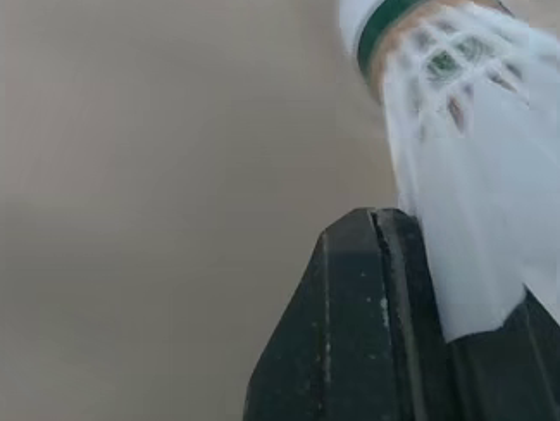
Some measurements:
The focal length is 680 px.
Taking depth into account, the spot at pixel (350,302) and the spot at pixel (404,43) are 2.1 in apart.
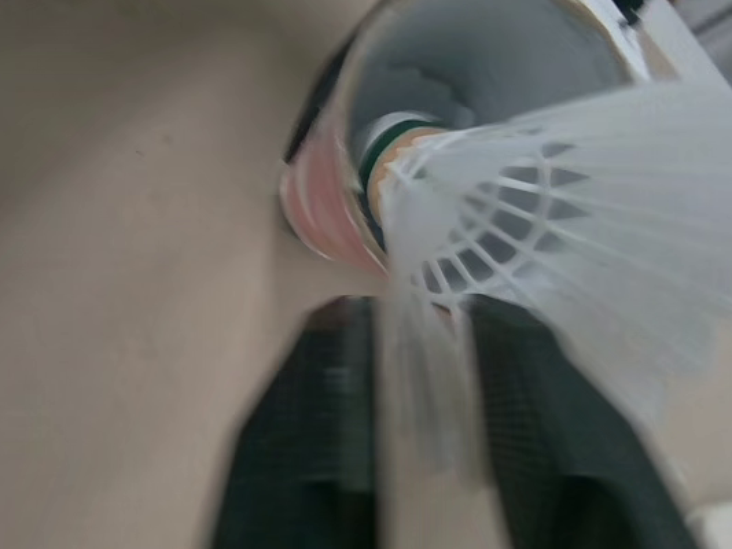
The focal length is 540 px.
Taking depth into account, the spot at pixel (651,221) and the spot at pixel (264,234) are 6.2 in apart.
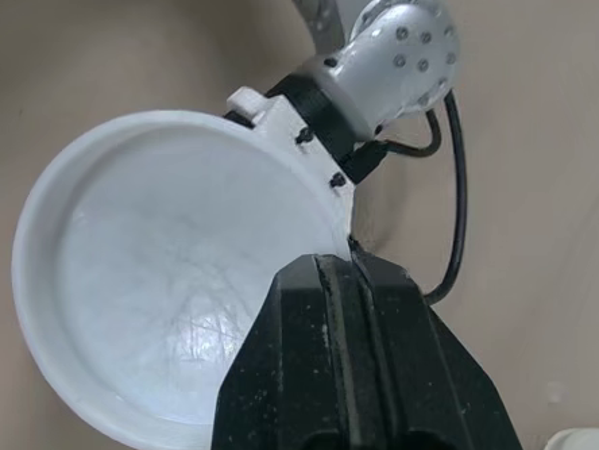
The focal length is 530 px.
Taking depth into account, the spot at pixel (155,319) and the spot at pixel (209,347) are 0.5 in apart.
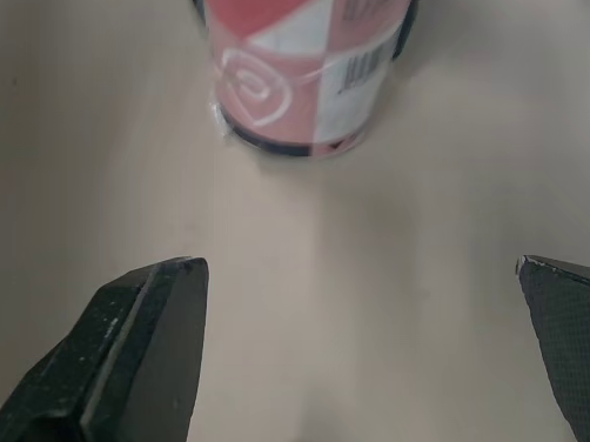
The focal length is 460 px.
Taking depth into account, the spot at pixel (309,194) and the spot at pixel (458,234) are 2.2 in apart.
